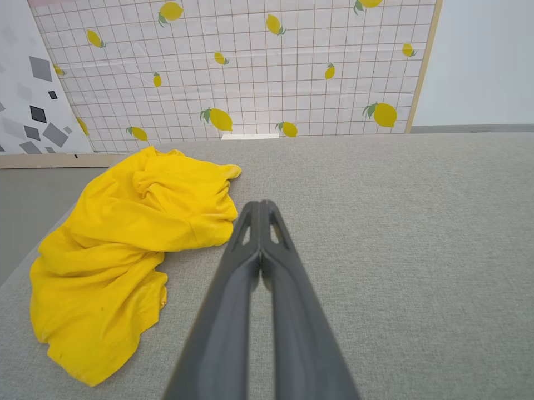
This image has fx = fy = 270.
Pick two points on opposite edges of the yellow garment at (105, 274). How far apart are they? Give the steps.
True size ~ 24.3 cm
Edge pixels: (49, 343), (200, 160)
Size in the image = sqrt((200 - 49)**2 + (343 - 160)**2) = 237 px
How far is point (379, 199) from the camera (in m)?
0.325
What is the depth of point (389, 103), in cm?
91.7
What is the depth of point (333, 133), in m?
0.998
